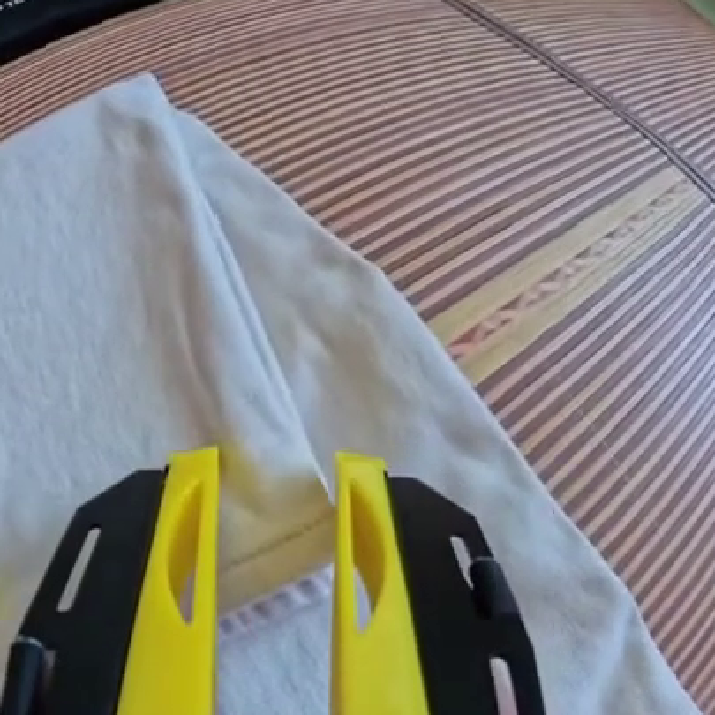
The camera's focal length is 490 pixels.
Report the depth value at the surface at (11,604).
It's 20.1 centimetres away.
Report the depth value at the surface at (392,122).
It's 45.1 centimetres away.
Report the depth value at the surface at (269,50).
It's 49.5 centimetres away.
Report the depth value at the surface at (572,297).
It's 38.6 centimetres away.
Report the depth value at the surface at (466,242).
It's 39.1 centimetres away.
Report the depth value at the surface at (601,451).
It's 33.1 centimetres away.
